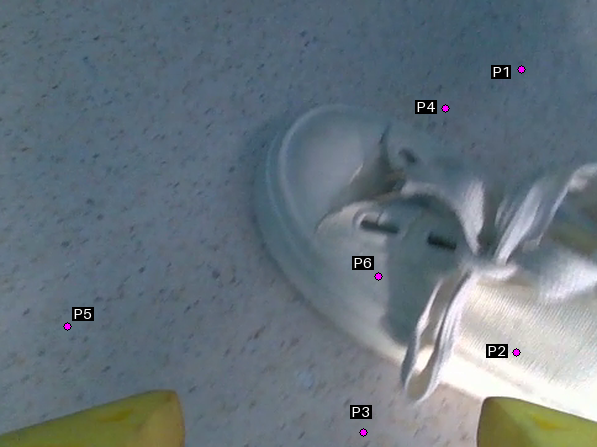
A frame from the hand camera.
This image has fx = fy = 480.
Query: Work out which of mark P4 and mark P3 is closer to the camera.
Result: The closer one is mark P3.
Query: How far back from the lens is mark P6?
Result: About 203 millimeters.
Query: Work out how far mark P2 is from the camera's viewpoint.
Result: Maybe 167 millimeters.
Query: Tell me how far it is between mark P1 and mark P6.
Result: About 192 millimeters apart.
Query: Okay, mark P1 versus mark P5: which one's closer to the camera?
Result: Closer: mark P5
